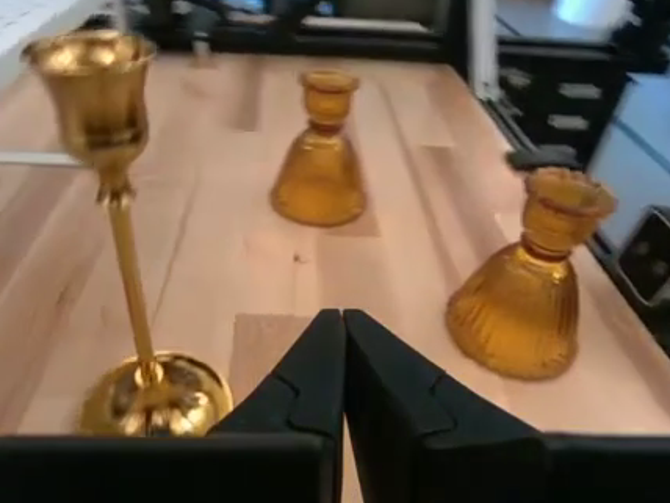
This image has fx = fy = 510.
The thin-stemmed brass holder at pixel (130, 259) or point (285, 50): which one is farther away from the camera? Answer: point (285, 50)
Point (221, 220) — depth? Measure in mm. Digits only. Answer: 374
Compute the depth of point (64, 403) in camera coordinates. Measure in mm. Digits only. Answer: 240
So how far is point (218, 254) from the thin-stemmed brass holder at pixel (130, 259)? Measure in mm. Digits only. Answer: 162
